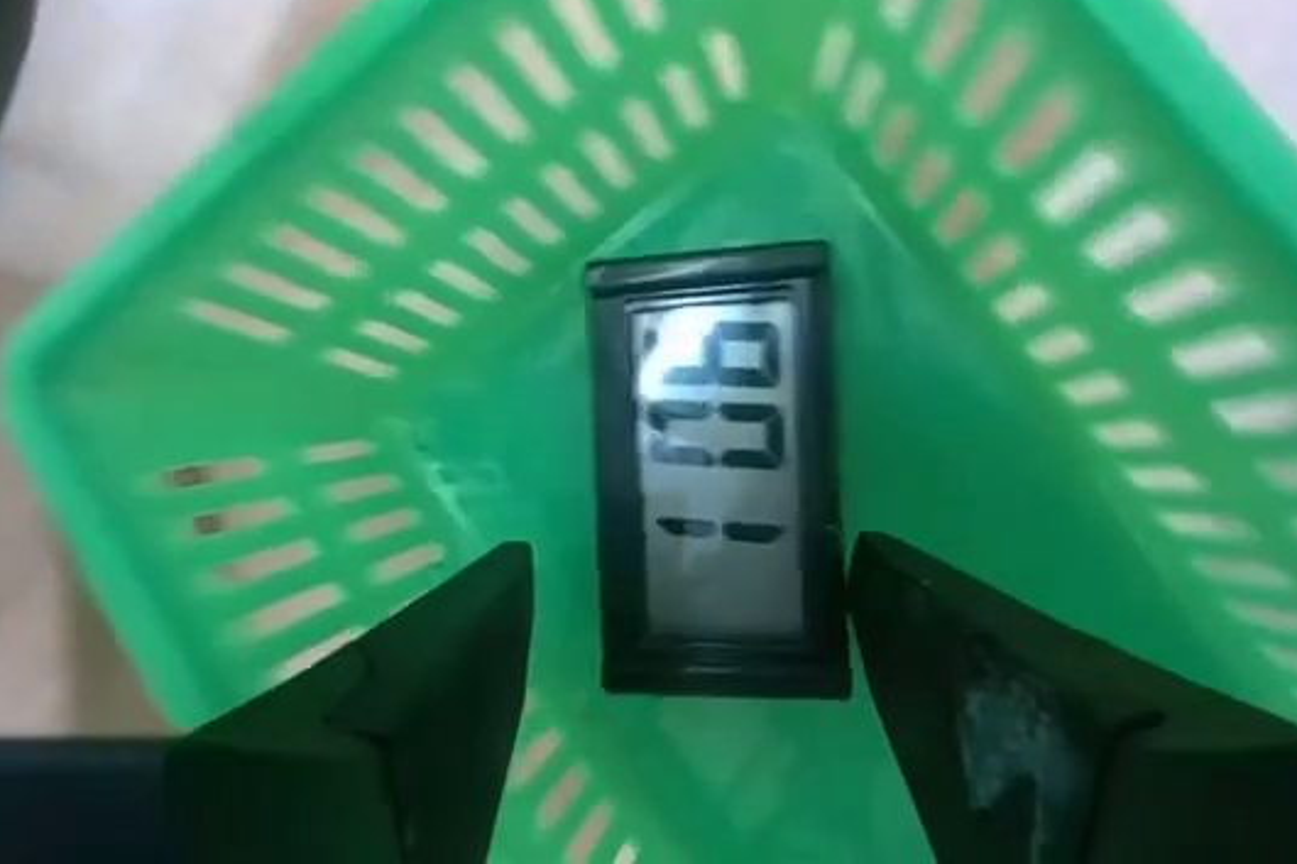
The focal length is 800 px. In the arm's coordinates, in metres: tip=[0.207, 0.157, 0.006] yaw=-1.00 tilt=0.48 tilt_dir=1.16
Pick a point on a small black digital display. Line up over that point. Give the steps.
Small black digital display: pixel (715, 461)
Where the gripper would land: (702, 569)
Gap right in the image ~ 0.004 m
Gap up in the image ~ 0.015 m
Image right, in the arm's axes = (cos(yaw), sin(yaw)) = (cos(-1.00), sin(-1.00)) = (0.540, -0.841)
Image up, in the arm's axes = (-sin(yaw), cos(yaw)) = (0.841, 0.540)
Move = gap right * image right + gap up * image up = 0.004 * (0.540, -0.841) + 0.015 * (0.841, 0.540) = (0.015, 0.005) m
Goal = tip + move = (0.207, 0.157) + (0.015, 0.005) = (0.222, 0.162) m
Length of the move = sqrt(0.015**2 + 0.005**2) = 0.016 m
Lined up already (within 0.02 m)? 0.016 < 0.02, so yes
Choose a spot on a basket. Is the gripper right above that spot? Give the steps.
Basket: pixel (334, 351)
Where the gripper would land: (702, 569)
Gap right in the image ~ -0.049 m
Gap up in the image ~ 0.030 m
Image right, in the arm's axes = (cos(yaw), sin(yaw)) = (cos(-1.00), sin(-1.00)) = (0.540, -0.841)
Image up, in the arm's axes = (-sin(yaw), cos(yaw)) = (0.841, 0.540)
Move = gap right * image right + gap up * image up = -0.049 * (0.540, -0.841) + 0.030 * (0.841, 0.540) = (-0.001, 0.057) m
Goal = tip + move = (0.207, 0.157) + (-0.001, 0.057) = (0.206, 0.214) m
Length of the move = sqrt((-0.001)**2 + 0.057**2) = 0.057 m
Lined up (within 0.02 m)? 0.057 >= 0.02, so no
